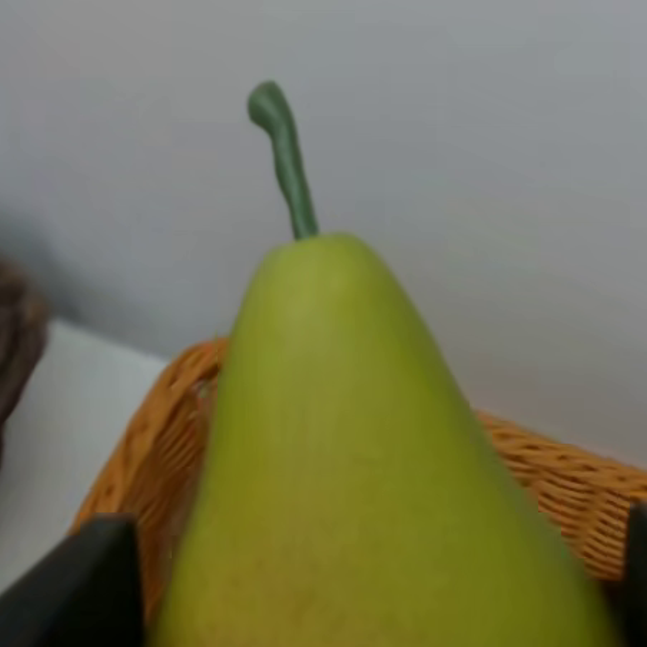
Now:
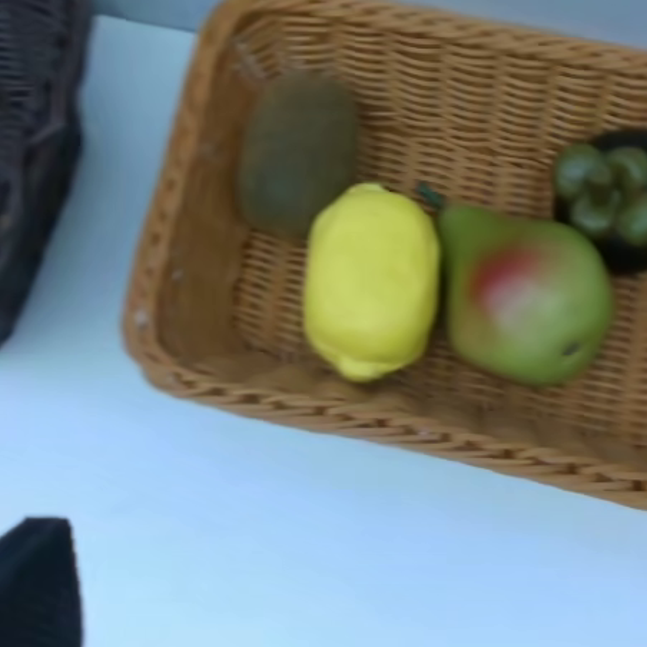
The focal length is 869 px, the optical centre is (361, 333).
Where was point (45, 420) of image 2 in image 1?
out of view
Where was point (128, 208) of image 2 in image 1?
[29, 550]
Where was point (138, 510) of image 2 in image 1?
out of view
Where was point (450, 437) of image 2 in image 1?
out of view
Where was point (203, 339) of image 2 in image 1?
out of view
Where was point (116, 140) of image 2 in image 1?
[38, 465]
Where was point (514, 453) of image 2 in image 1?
out of view
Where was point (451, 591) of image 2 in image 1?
out of view
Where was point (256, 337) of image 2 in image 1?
out of view
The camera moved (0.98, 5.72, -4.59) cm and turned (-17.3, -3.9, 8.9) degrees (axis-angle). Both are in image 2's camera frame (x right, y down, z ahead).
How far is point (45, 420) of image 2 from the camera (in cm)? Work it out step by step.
In image 1: out of view, so can't triangulate
Depth ≈ 40.9 cm
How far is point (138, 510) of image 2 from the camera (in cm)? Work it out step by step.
In image 1: out of view, so can't triangulate
Depth ≈ 40.1 cm
